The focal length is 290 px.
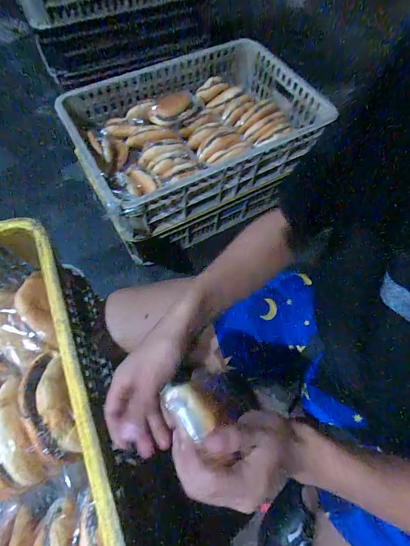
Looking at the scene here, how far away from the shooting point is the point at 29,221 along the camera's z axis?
39.0cm

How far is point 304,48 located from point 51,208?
788 millimetres

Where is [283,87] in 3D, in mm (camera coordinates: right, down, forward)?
(226, -537, 830)

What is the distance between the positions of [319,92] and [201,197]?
1.450ft

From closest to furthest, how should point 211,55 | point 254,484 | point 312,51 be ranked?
point 254,484 → point 312,51 → point 211,55

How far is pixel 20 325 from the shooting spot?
40.8 cm

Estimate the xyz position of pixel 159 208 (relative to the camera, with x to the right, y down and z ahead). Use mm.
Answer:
(-102, -144, 636)

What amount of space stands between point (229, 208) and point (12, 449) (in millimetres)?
682

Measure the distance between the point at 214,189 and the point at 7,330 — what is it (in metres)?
0.50

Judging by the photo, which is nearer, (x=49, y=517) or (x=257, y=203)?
(x=49, y=517)

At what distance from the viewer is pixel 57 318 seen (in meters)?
0.33

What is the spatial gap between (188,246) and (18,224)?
509mm

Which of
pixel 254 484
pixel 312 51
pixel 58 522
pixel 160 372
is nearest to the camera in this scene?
pixel 254 484

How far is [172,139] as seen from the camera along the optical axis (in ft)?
2.51

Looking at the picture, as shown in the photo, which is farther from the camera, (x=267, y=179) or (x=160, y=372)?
(x=267, y=179)

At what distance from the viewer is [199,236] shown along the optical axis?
846 millimetres

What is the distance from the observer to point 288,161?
76.7cm

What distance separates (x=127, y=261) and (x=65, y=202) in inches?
8.73

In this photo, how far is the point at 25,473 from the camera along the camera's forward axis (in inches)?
12.96

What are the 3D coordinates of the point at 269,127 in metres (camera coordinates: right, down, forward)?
(0.179, -0.408, 0.800)

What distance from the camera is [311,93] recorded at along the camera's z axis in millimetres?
777

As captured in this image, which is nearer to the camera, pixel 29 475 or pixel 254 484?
pixel 254 484

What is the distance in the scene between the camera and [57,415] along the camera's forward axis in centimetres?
34.2
